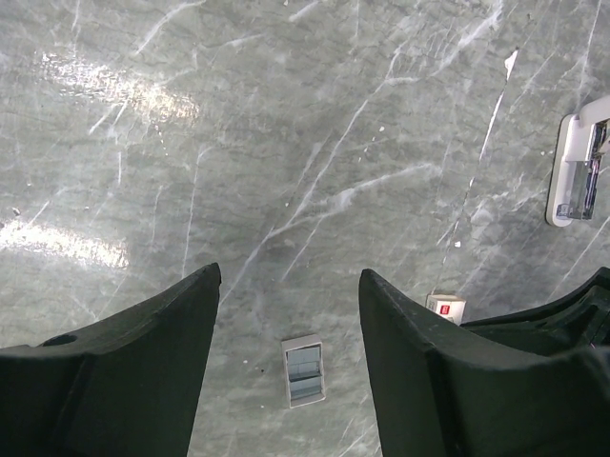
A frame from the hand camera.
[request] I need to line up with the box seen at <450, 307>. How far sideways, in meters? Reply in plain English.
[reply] The lateral shift required before the jaws line up with the box seen at <450, 307> is 0.135 m right.
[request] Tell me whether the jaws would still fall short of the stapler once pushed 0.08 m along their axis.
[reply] Yep
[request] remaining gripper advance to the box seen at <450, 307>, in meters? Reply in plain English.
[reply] The box seen at <450, 307> lies ahead of the gripper tips, along the gripper axis, by 0.078 m.
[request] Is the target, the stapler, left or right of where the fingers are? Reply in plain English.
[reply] Horizontally, the stapler is offset from the gripper to the right.
